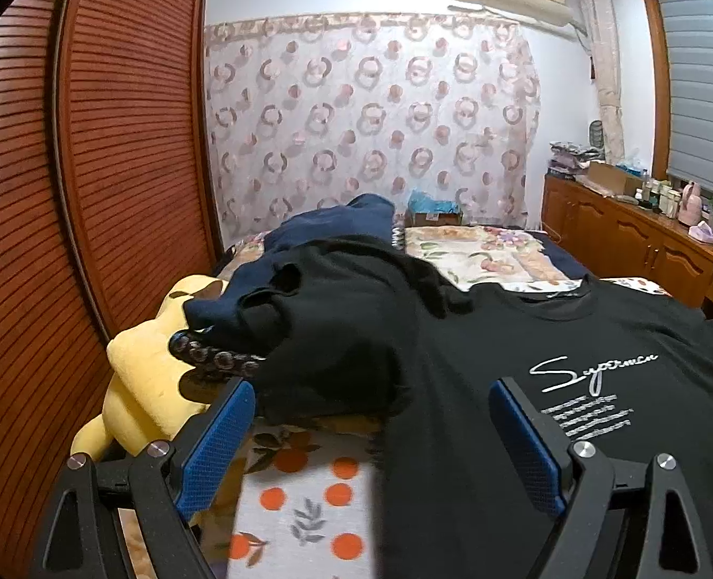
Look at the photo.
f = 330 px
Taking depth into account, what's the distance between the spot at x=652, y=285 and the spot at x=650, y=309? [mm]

The spot at x=650, y=309 lies at a distance from the spot at x=652, y=285 of about 132 millimeters.

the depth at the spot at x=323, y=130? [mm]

The distance from the camera to the spot at x=323, y=130 comes out to 1787 millimeters.

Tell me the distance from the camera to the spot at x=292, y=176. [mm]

Relative to the camera, the spot at x=292, y=176 sits at a depth of 1901 millimeters.

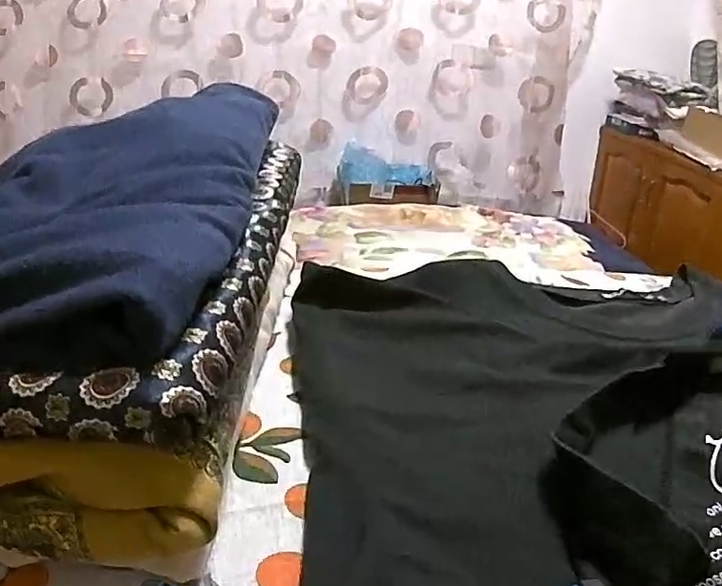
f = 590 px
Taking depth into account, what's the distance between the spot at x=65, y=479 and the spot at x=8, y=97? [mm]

The spot at x=8, y=97 lies at a distance from the spot at x=65, y=479 of about 1998 millimeters.

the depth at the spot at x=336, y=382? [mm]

The distance from the camera to the spot at x=336, y=382 comes out to 251 millimeters.

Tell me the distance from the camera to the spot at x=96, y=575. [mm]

Relative to the camera, the spot at x=96, y=575 sits at a depth of 160 millimeters.

